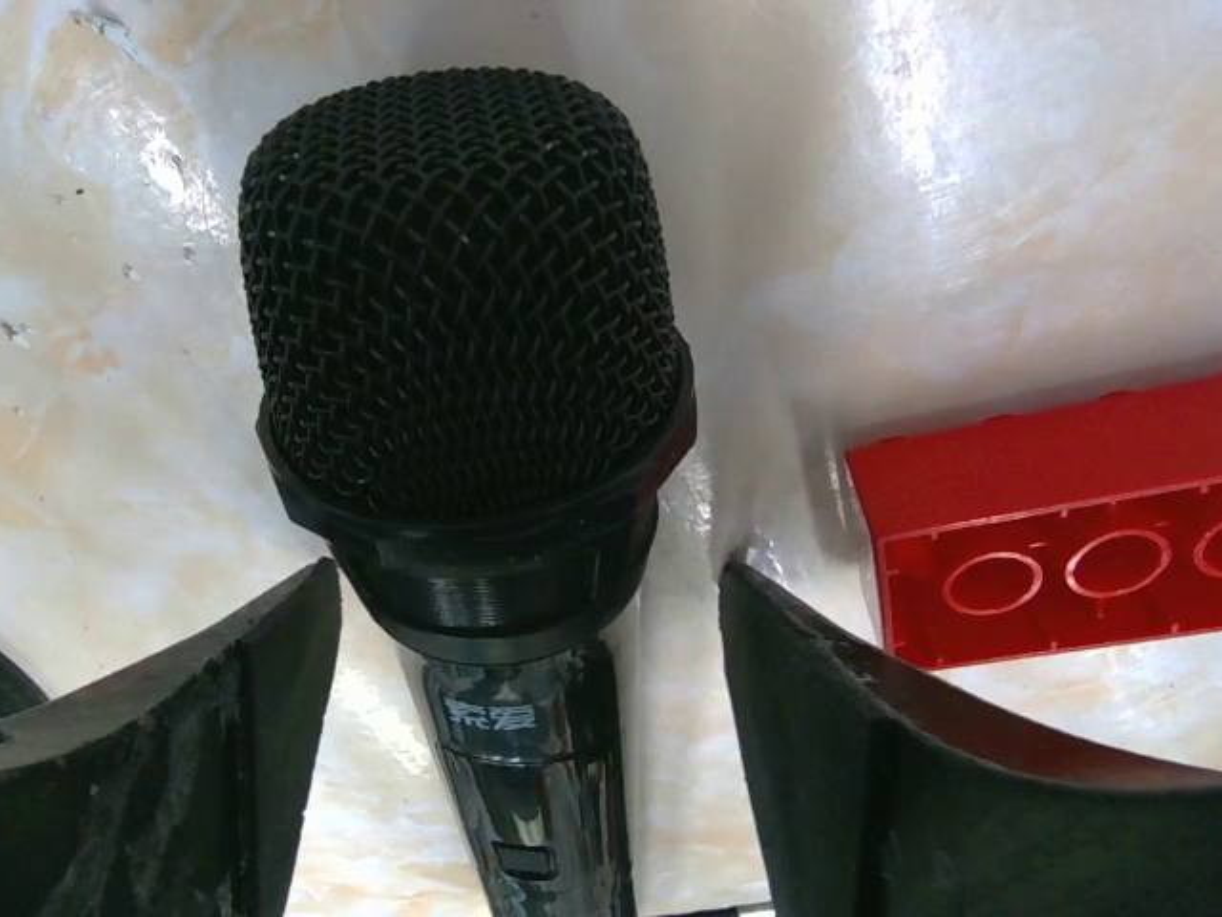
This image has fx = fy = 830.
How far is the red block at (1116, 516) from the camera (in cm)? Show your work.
Real span: about 3.5 cm
Endpoints: (1100, 400), (1135, 640)
Span in the image = sqrt((1135 - 1100)^2 + (640 - 400)^2) = 243 px
Distance from the camera = focal length * real span / span in the image = 830 * 3.5 / 243 = 12.0 cm
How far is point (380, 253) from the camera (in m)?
0.072
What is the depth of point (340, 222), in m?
0.072
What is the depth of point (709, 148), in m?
0.103
